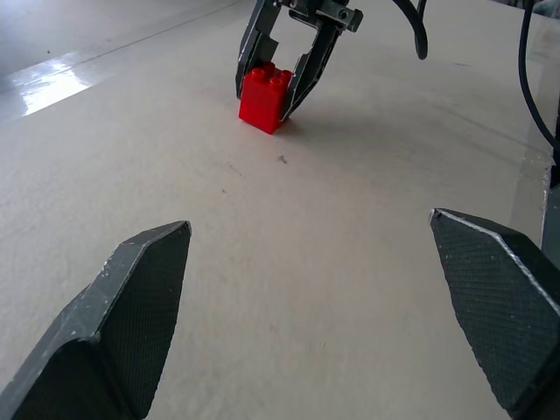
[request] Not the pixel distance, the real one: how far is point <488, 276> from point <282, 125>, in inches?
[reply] 8.4
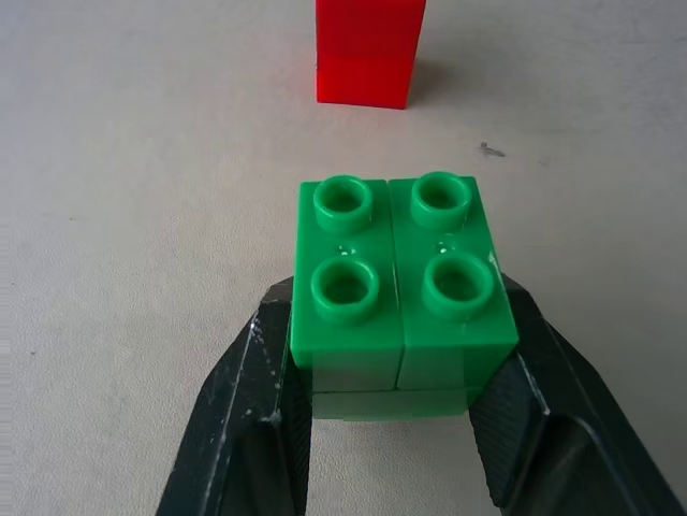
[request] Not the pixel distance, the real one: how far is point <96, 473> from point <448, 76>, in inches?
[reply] 5.9
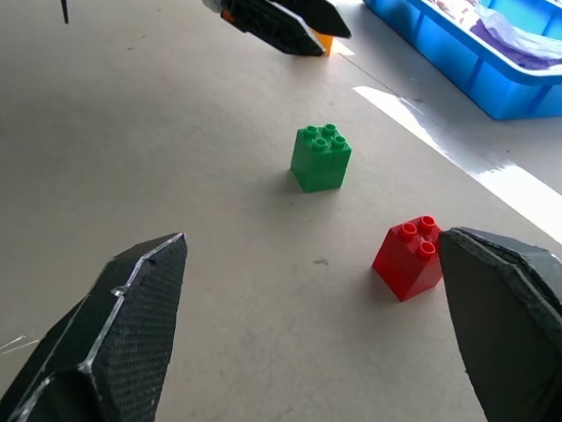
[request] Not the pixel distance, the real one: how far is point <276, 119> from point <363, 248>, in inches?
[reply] 6.2
